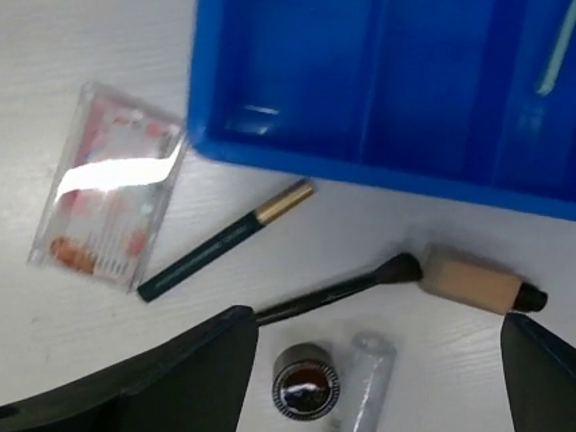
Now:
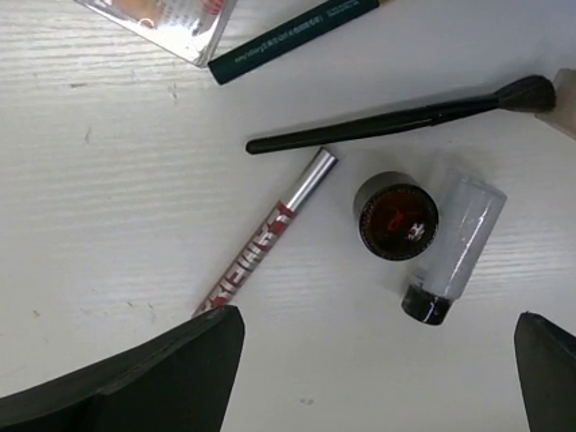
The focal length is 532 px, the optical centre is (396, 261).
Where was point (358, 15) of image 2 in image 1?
[248, 236]
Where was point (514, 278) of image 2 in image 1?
[426, 413]
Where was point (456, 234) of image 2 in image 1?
[358, 390]
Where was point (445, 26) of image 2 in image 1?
[323, 229]
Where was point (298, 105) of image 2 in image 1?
[214, 307]
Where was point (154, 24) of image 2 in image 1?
[91, 270]
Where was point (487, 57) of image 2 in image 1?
[363, 245]
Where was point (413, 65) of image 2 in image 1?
[302, 262]
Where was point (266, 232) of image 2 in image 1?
hidden
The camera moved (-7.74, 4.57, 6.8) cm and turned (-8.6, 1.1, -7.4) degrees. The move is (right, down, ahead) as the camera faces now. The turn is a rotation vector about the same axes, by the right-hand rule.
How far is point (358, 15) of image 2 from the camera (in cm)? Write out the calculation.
Match in image 1: (248, 236)
Lens distortion: small
Corrected for the turn = (248, 236) rotated by (8.6, -1.1, 7.4) degrees = (243, 134)
Parallax in y = 134 − 15 = 119 px
Pixels from centre = 134 − 261 = -127 px
Depth = (focal length × move down − pixels from centre × move ahead) / parallax = (532 × 4.57 − (-127) × 6.8) / 119 = (2431.24 − (-863.6)) / 119 = 3294.84 / 119 = 27.7 cm
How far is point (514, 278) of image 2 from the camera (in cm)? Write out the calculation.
Match in image 1: (426, 413)
Lens distortion: small
Corrected for the turn = (426, 413) rotated by (8.6, -1.1, 7.4) degrees = (401, 332)
Parallax in x = 401 − 514 = -113 px
Pixels from centre = 401 − 396 = 5 px
Depth = (focal length × move right − pixels from centre × move ahead) / parallax = (532 × (-7.74) − 5 × 6.8) / (-113) = (-4117.68 − 34) / (-113) = -4151.68 / (-113) = 36.7 cm
